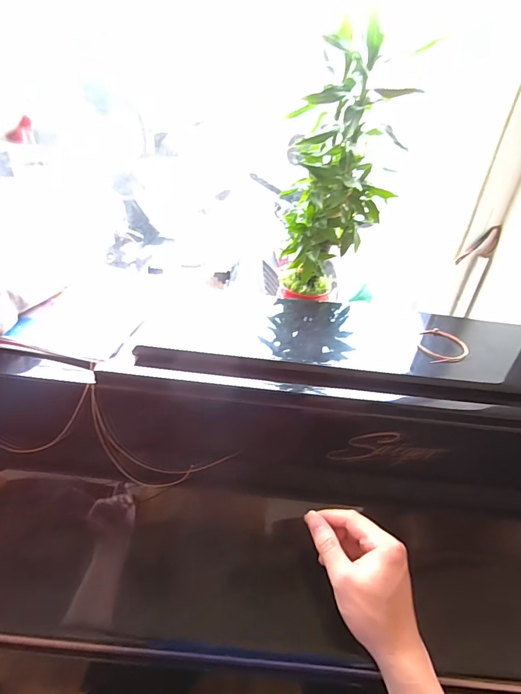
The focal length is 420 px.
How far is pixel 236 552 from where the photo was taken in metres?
1.325

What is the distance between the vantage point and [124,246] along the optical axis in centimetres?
152.2

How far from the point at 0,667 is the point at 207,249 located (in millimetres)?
1321

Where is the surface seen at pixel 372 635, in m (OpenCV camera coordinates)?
(0.092, 0.239, 0.346)

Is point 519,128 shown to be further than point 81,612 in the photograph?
Yes

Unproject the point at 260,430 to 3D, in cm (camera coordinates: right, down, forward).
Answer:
(-0.1, 14.9, 74.0)

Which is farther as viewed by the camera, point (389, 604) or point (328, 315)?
point (328, 315)

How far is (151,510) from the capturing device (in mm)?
1306

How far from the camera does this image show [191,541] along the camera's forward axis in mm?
1328

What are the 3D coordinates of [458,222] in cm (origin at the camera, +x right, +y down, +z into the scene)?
(38.2, -24.1, 80.4)

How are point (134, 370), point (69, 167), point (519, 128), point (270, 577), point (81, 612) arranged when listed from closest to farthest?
point (134, 370) → point (81, 612) → point (519, 128) → point (270, 577) → point (69, 167)

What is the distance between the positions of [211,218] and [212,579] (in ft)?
4.354

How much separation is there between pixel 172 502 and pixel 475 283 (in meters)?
1.059

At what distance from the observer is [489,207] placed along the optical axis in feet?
2.467

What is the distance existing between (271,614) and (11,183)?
1.822 m

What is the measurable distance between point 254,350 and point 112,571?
1.524 ft

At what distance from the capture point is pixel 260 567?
130.8cm

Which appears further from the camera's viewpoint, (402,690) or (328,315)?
(328,315)

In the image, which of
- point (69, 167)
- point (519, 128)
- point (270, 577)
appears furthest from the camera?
point (69, 167)

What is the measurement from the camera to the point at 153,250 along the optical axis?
4.930 feet

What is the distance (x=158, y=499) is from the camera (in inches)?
51.40

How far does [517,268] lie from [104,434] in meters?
0.705

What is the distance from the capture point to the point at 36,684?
0.894 m
